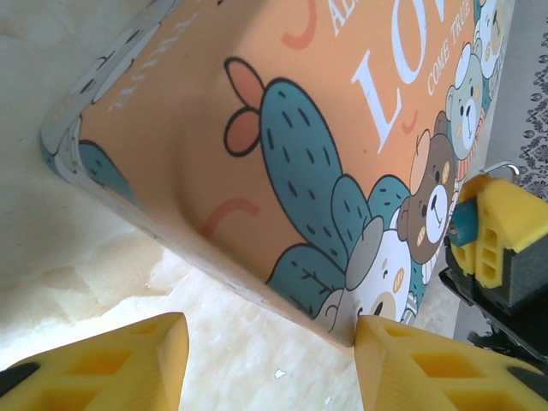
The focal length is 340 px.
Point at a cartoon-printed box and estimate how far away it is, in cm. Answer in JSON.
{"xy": [288, 140], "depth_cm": 5.9}
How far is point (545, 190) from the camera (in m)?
0.542
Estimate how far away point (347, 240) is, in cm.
8.1
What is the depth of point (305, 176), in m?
0.065
